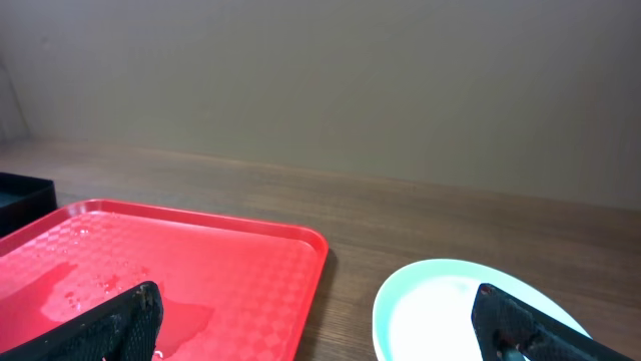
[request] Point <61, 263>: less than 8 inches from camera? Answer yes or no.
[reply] no
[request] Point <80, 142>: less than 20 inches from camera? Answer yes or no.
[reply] no
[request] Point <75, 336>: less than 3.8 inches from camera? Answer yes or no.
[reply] yes
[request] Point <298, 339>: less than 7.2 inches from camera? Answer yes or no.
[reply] no
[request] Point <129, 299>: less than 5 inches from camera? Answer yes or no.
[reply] yes
